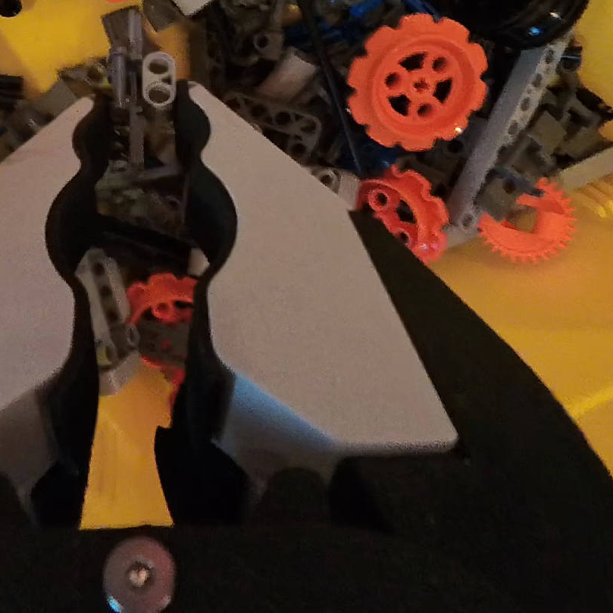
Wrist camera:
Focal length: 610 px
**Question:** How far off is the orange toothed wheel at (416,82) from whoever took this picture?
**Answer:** That's 18.7 cm.

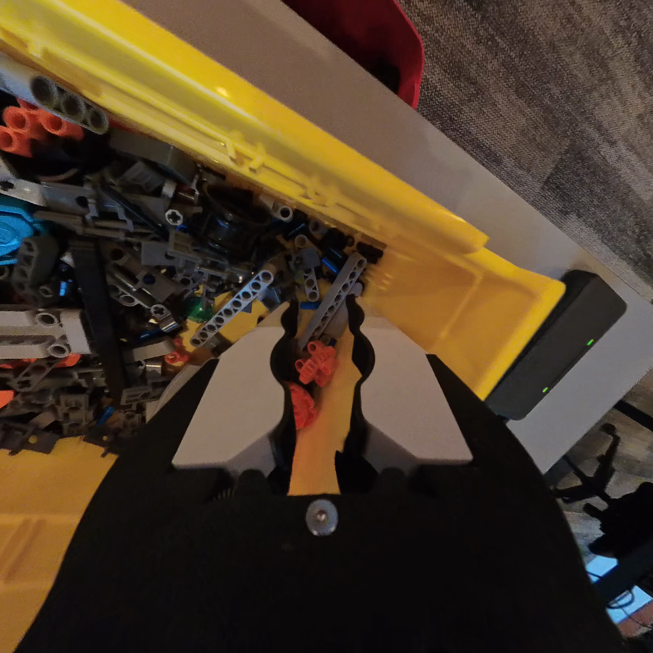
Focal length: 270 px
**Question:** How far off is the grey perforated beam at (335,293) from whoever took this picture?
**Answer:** That's 16.1 cm.

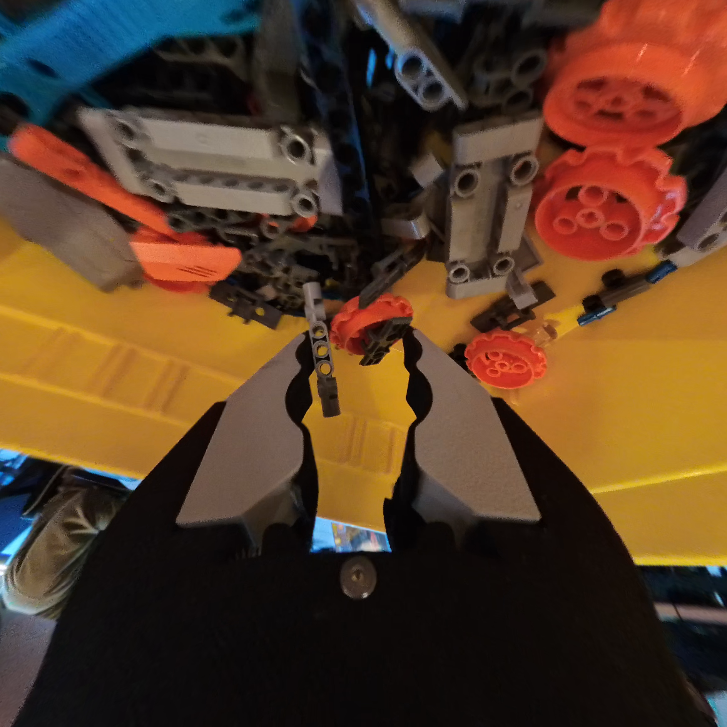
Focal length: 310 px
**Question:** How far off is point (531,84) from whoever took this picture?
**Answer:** That's 7.6 cm.

